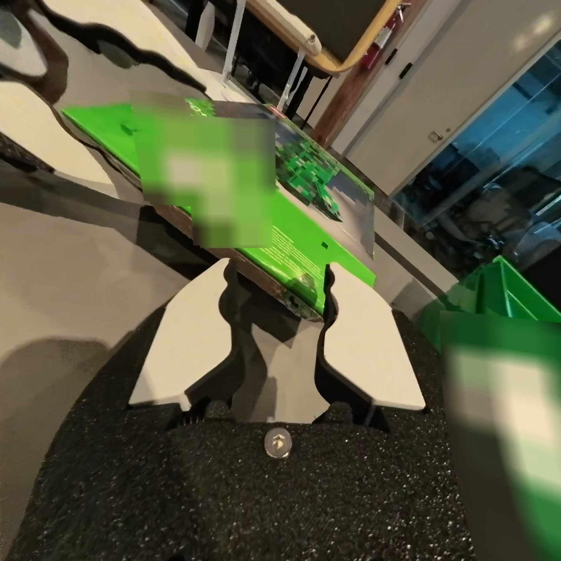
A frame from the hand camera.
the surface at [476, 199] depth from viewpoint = 315 centimetres
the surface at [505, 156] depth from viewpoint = 294 centimetres
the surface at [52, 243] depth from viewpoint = 17 centimetres
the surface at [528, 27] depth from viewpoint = 231 centimetres
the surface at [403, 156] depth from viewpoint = 326 centimetres
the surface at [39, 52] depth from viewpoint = 13 centimetres
